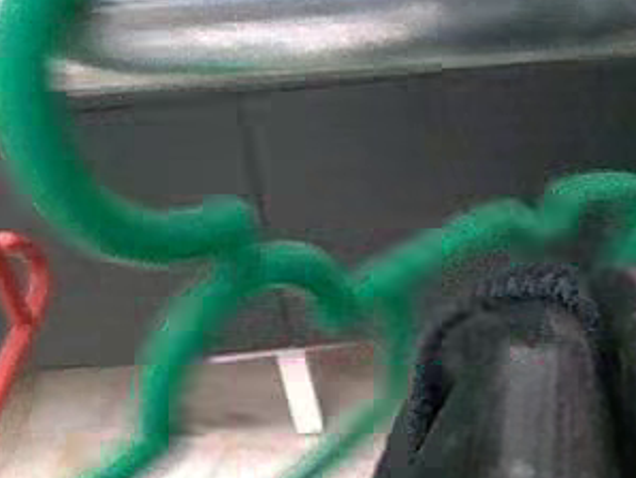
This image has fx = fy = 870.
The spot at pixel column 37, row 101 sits 95 mm from the camera.
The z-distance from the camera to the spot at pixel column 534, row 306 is 76 mm.
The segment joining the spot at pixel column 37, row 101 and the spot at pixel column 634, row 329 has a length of 64 mm.
